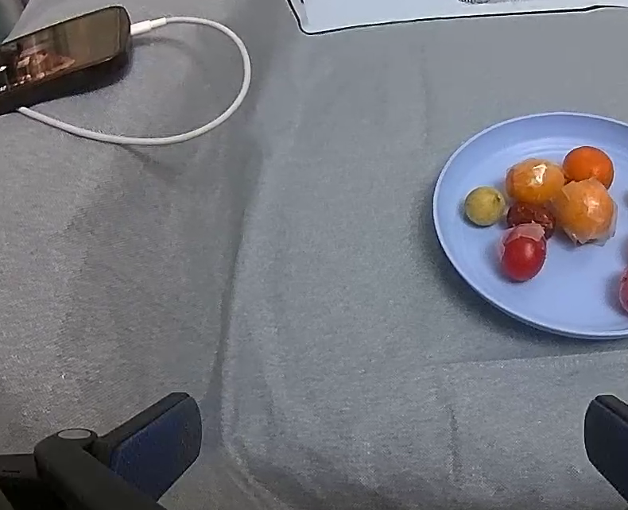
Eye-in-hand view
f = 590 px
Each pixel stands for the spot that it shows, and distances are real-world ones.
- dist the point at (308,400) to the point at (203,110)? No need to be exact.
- 19 cm
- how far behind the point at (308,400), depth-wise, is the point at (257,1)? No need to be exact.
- 15 cm
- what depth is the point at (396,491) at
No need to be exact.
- 30 cm
